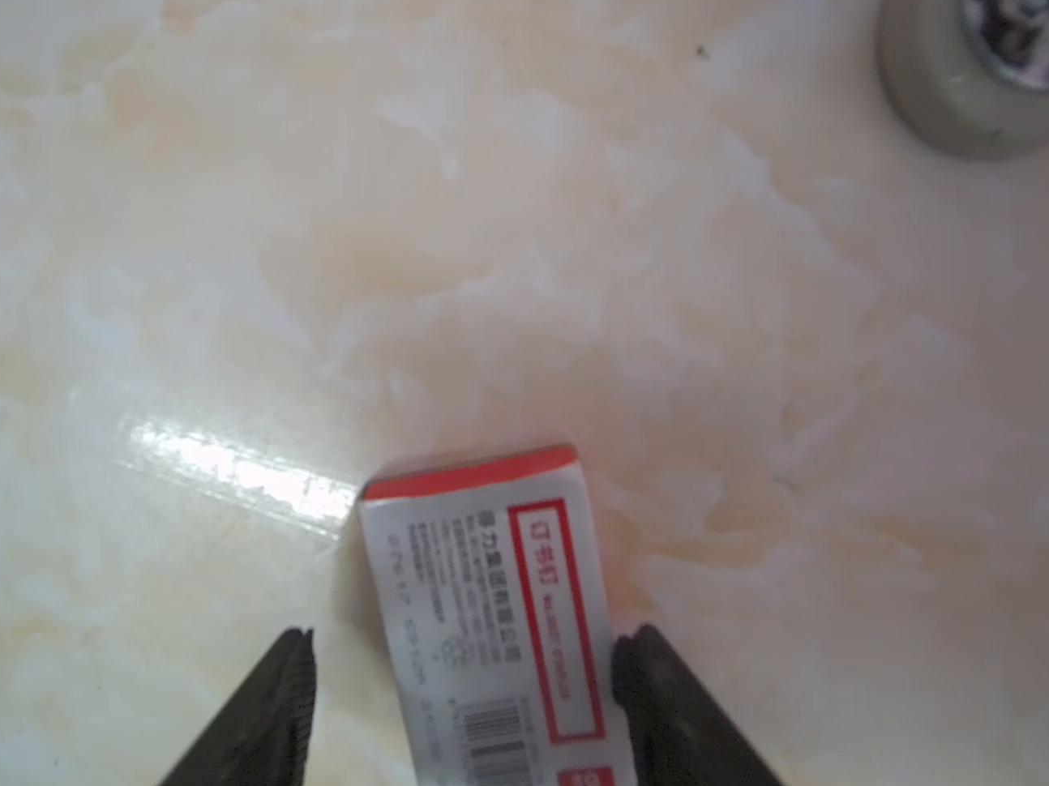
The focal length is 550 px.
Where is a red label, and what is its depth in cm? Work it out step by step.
Location: (559, 624)
Edges: (536, 503), (579, 741)
Apparent span = √((579 - 536)² + (741 - 503)²) = 242 px
Physical span ≈ 4.2 cm
Distance from the camera = focal length · physical span / apparent span = 550 · 4.2 / 242 = 9.5 cm
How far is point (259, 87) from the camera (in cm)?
9.6
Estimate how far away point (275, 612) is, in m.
0.11
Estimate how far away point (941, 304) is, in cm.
9.3
